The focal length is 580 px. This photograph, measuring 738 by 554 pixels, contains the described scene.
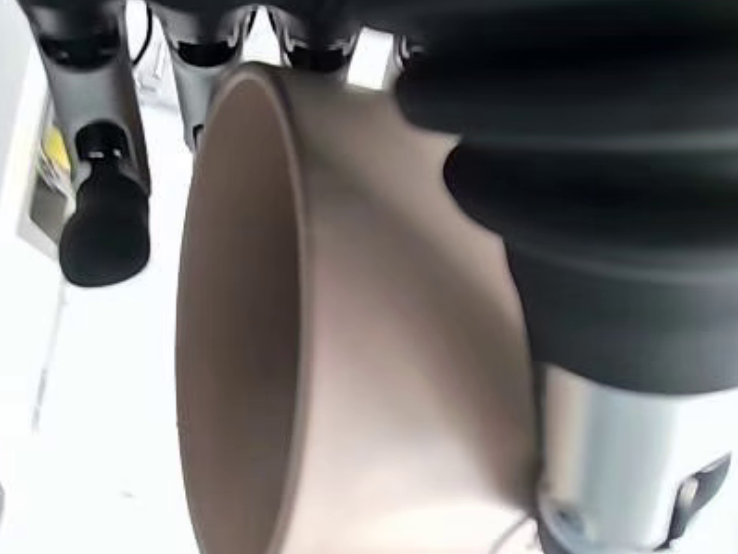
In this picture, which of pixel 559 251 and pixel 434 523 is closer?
pixel 559 251

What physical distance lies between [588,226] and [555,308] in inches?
0.51

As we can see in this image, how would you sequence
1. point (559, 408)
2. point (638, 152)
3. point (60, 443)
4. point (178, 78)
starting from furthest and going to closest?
point (60, 443)
point (178, 78)
point (559, 408)
point (638, 152)

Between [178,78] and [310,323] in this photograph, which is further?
[178,78]

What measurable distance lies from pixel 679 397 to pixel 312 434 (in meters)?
0.04

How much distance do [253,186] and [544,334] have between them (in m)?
0.09

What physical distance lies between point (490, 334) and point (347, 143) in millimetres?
36

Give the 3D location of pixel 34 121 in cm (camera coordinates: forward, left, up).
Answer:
(49.7, 29.9, 13.9)

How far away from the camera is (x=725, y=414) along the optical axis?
0.221 ft

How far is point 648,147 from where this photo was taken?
51 mm

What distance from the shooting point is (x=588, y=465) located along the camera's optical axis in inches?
3.02

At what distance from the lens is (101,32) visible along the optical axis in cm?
10.2

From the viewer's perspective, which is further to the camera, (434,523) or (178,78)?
(178,78)

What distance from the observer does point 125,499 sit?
0.97m

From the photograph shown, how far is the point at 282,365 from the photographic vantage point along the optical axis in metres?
0.15

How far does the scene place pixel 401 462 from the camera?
82 mm

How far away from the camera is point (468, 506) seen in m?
0.09

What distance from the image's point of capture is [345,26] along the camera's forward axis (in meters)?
0.11

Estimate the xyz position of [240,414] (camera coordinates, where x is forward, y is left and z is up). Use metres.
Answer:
(0.145, 0.034, -0.036)

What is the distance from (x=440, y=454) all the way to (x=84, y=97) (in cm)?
9.7

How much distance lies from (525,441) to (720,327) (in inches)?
1.48

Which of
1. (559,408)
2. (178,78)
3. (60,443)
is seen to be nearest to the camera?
(559,408)

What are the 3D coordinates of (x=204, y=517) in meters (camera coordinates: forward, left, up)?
(0.126, 0.037, -0.055)
